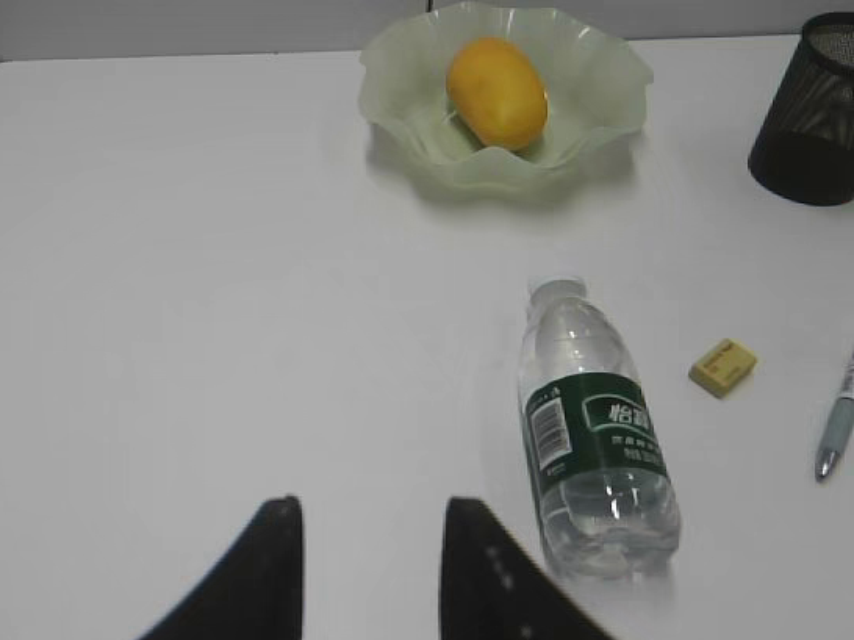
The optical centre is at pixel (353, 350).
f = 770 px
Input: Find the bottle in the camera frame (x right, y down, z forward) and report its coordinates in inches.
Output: (4.4, 2.9, 13.4)
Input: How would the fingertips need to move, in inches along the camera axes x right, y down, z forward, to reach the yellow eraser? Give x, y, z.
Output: (8.3, -1.1, 12.6)
